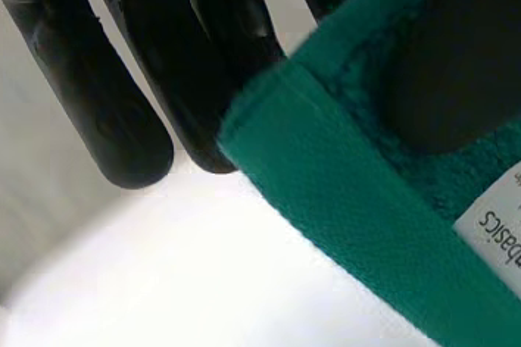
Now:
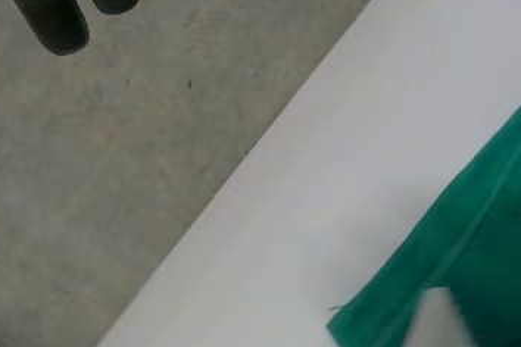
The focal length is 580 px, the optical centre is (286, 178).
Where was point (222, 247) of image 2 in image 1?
[178, 215]
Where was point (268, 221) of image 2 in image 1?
[226, 203]
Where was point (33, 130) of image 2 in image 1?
[23, 65]
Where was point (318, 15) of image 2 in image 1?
[306, 27]
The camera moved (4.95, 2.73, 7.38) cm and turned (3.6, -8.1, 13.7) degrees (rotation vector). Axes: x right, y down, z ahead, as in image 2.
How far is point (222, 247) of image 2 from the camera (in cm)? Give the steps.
Same point in image 1: (178, 215)
Lens distortion: small
Without the rotation = (178, 215) rotated by (-3.6, 8.1, -13.7) degrees = (276, 265)
Shift in x = 276 - 222 = 54 px
Pixels from centre = 276 - 286 = -10 px
Depth = (focal length * move right - pixels from centre * move ahead) / shift = (580 * 4.95 - (-10) * 7.38) / 54 = (2871 - (-73.8)) / 54 = 2944.8 / 54 = 54.5 cm
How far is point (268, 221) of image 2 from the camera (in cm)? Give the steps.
Same point in image 1: (226, 203)
Lens distortion: small
Without the rotation = (226, 203) rotated by (-3.6, 8.1, -13.7) degrees = (319, 243)
Shift in x = 319 - 268 = 51 px
Pixels from centre = 319 - 286 = 33 px
Depth = (focal length * move right - pixels from centre * move ahead) / shift = (580 * 4.95 - 33 * 7.38) / 51 = (2871 - 243.54) / 51 = 2627.46 / 51 = 51.5 cm
